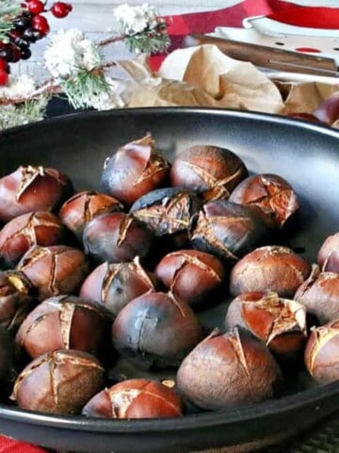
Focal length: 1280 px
Any idea how wide the dark charred chestnut at (x=228, y=371) is, in centimetres? Number only.
Answer: 3.4
How far away does the dark charred chestnut at (x=228, y=371) sit from the point where this was shot, in centimetres? Number only.
Answer: 43.0
